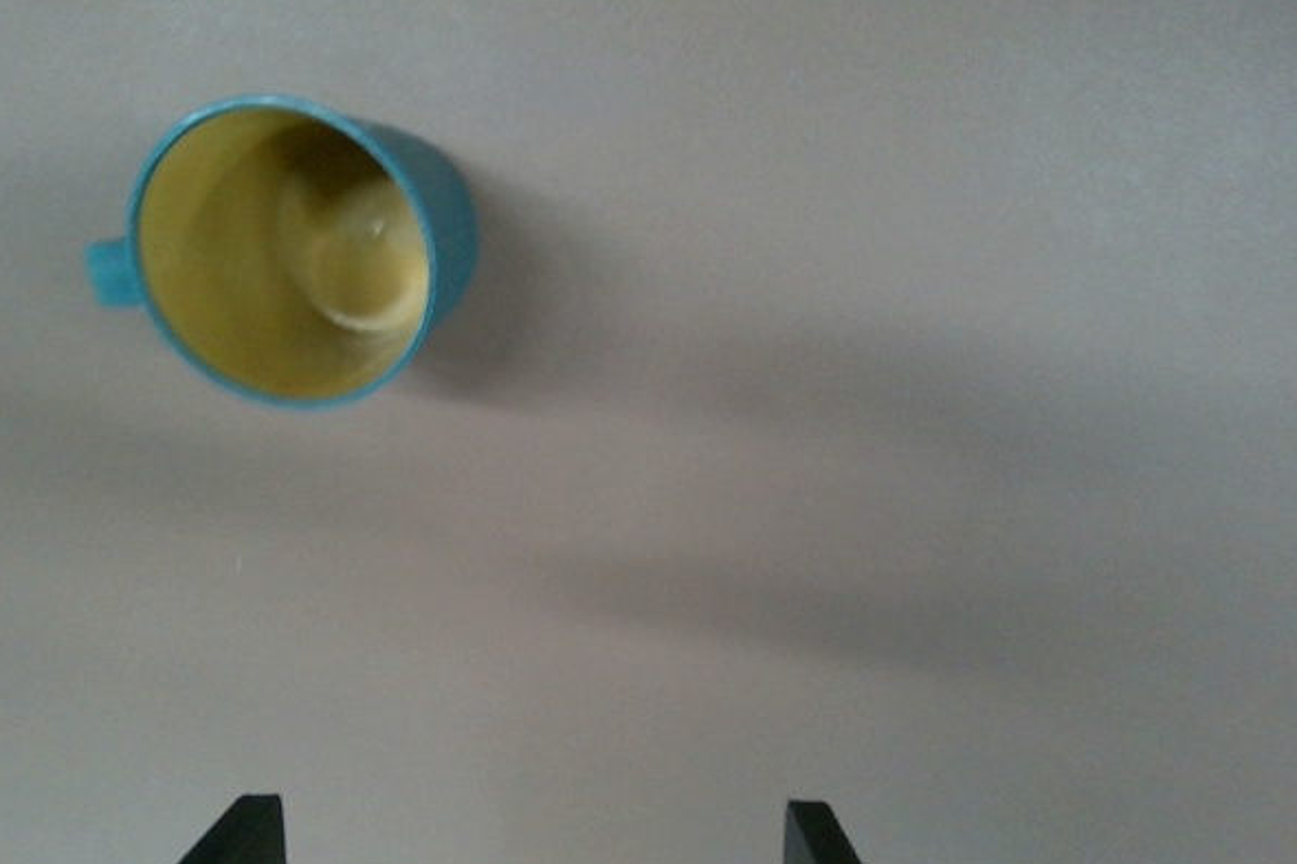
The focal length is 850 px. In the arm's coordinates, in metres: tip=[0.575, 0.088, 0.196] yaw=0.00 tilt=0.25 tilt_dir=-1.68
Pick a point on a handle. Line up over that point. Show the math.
Handle: pixel (113, 269)
Where the gripper would land: (580, 481)
Gap right in the image ~ -0.132 m
Gap up in the image ~ 0.093 m
Image right, in the arm's axes = (cos(yaw), sin(yaw)) = (cos(0.00), sin(0.00)) = (1.000, 0.000)
Image up, in the arm's axes = (-sin(yaw), cos(yaw)) = (0.000, 1.000)
Move = gap right * image right + gap up * image up = -0.132 * (1.000, 0.000) + 0.093 * (0.000, 1.000) = (-0.132, 0.093) m
Goal = tip + move = (0.575, 0.088) + (-0.132, 0.093) = (0.443, 0.181) m
Length of the move = sqrt((-0.132)**2 + 0.093**2) = 0.161 m
Lined up to begin with (within 0.02 m)? 0.161 >= 0.02, so no
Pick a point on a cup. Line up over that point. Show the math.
Cup: pixel (297, 242)
Where the gripper would land: (580, 481)
Gap right in the image ~ -0.106 m
Gap up in the image ~ 0.096 m
Image right, in the arm's axes = (cos(yaw), sin(yaw)) = (cos(0.00), sin(0.00)) = (1.000, 0.000)
Image up, in the arm's axes = (-sin(yaw), cos(yaw)) = (0.000, 1.000)
Move = gap right * image right + gap up * image up = -0.106 * (1.000, 0.000) + 0.096 * (0.000, 1.000) = (-0.106, 0.096) m
Goal = tip + move = (0.575, 0.088) + (-0.106, 0.096) = (0.469, 0.184) m
Length of the move = sqrt((-0.106)**2 + 0.096**2) = 0.143 m
Lined up to begin with (within 0.02 m)? 0.143 >= 0.02, so no
